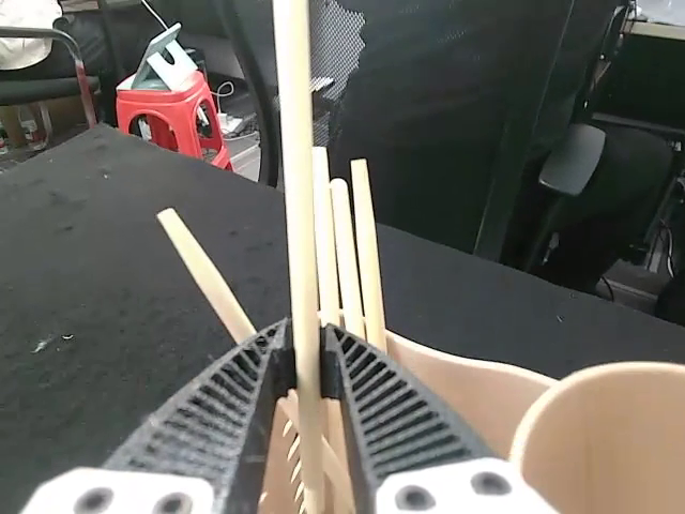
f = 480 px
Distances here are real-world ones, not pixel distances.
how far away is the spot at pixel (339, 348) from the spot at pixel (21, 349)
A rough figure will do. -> Approx. 31 cm
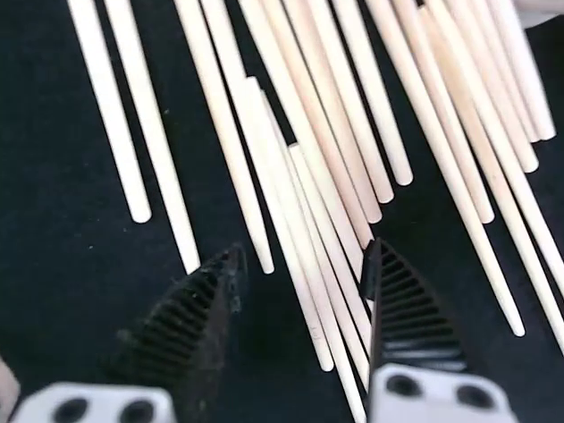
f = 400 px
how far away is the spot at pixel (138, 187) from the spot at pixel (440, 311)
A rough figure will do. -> Approx. 9 cm
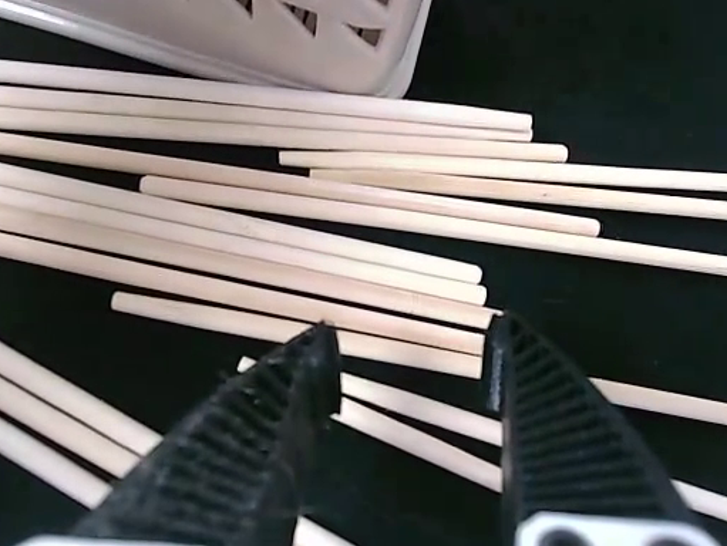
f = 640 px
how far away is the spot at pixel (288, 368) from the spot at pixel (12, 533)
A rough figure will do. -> Approx. 8 cm
